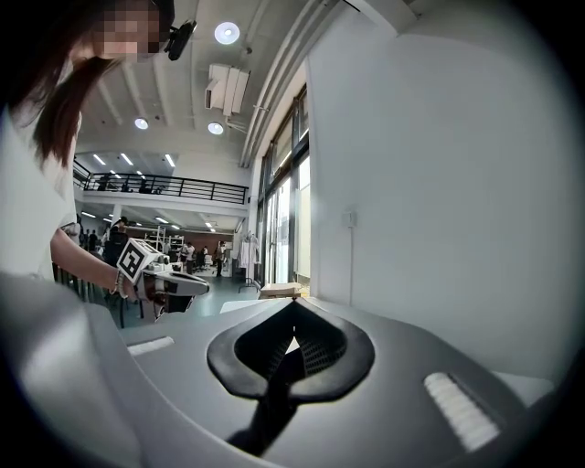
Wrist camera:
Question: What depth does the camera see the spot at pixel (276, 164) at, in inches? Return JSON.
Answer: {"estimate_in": 146.5}

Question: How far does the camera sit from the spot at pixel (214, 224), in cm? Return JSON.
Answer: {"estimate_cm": 564.1}

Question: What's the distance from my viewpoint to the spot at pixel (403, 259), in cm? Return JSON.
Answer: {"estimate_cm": 46.9}

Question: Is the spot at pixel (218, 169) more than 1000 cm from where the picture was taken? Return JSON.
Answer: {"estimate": false}

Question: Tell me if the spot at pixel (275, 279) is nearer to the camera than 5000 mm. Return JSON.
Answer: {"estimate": true}

